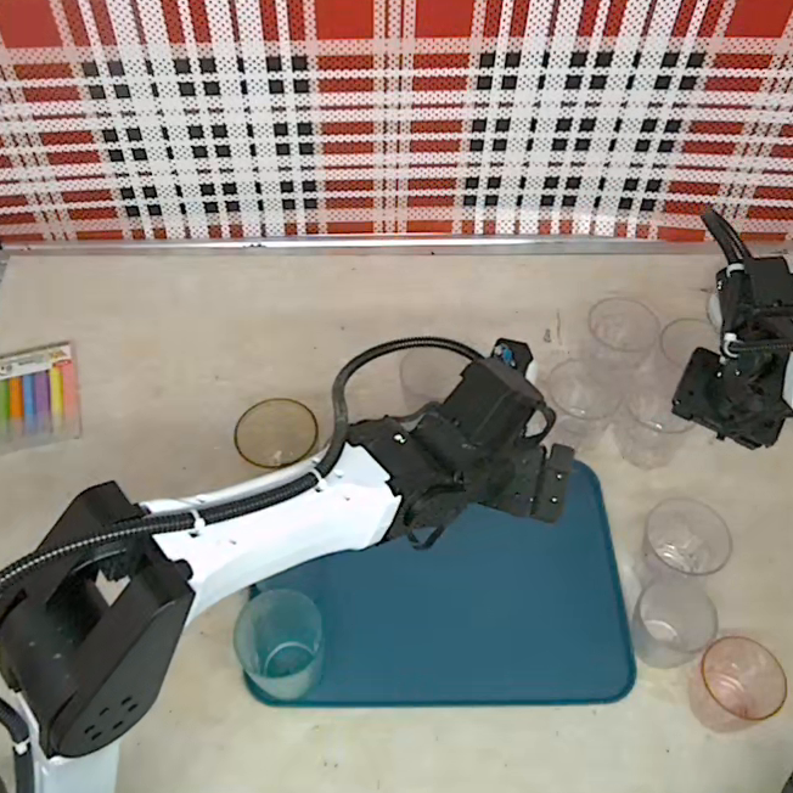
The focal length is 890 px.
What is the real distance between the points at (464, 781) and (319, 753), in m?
0.136
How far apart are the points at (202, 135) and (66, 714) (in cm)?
82.2
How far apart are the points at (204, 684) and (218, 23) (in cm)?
71.4
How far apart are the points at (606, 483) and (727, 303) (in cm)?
28.0
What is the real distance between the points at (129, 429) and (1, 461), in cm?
14.2
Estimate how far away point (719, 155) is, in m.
1.177
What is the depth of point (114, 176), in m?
1.203
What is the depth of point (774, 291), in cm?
76.7
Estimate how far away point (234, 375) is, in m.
1.119
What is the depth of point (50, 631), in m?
0.494
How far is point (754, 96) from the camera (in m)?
1.104
